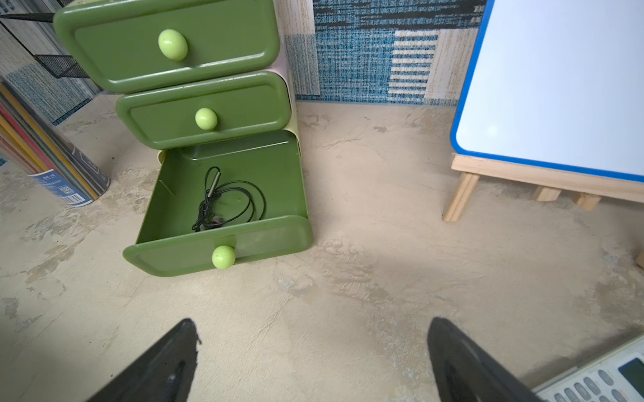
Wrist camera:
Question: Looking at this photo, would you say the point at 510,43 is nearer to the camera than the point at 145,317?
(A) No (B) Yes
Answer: (B)

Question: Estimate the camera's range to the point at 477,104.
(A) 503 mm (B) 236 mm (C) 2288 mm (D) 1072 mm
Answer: (B)

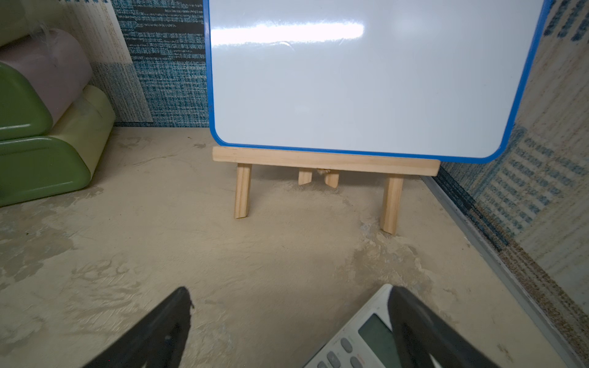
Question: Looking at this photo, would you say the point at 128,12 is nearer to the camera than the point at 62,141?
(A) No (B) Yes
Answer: (A)

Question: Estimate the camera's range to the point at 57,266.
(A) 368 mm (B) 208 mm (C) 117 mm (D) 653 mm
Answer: (B)

